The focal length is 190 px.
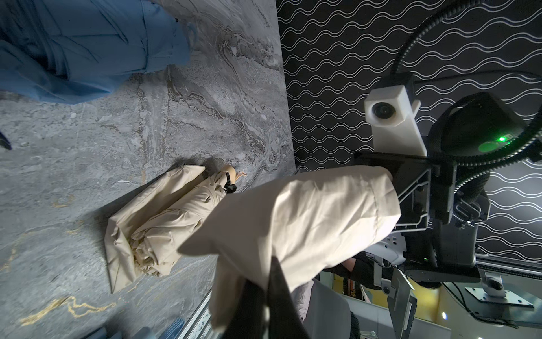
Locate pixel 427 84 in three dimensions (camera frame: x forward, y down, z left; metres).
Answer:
(0.546, -0.204, -0.464)

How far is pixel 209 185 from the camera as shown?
0.30 m

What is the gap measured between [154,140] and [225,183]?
0.396 feet

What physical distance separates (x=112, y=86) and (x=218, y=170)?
0.21 meters

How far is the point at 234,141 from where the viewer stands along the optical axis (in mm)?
419

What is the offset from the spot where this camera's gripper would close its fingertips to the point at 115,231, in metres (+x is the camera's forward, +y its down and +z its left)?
(0.095, 0.017, 0.153)

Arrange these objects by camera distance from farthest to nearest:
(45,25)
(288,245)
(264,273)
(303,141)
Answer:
(303,141)
(45,25)
(288,245)
(264,273)

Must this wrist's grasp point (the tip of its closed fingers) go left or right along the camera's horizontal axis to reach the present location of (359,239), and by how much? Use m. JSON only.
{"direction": "right", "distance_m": 0.061}

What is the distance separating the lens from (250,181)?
1.557 feet

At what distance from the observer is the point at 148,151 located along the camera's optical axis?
0.25 metres

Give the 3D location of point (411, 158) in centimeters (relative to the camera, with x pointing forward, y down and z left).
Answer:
(19.6, -0.2, -14.9)

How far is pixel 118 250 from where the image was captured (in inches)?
7.81

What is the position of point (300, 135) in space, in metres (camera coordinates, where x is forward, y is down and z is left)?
(0.775, -0.096, -0.139)

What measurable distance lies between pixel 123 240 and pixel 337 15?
0.75 metres

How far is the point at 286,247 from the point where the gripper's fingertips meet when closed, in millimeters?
14

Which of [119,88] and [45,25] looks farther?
[119,88]

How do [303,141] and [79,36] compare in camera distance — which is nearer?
[79,36]

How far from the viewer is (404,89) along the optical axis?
0.590 ft

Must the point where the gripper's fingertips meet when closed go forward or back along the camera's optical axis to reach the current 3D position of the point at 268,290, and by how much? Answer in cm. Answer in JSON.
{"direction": "back", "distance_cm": 2.4}

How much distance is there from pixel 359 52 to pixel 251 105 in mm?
403

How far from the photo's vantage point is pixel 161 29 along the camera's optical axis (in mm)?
221

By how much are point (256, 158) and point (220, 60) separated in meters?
0.23

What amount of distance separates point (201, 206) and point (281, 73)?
0.53 metres

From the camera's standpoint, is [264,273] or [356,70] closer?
[264,273]

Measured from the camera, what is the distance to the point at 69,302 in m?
0.18

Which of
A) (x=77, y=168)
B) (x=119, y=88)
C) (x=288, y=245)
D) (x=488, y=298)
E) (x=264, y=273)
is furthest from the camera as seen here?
(x=488, y=298)

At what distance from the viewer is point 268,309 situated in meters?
0.07
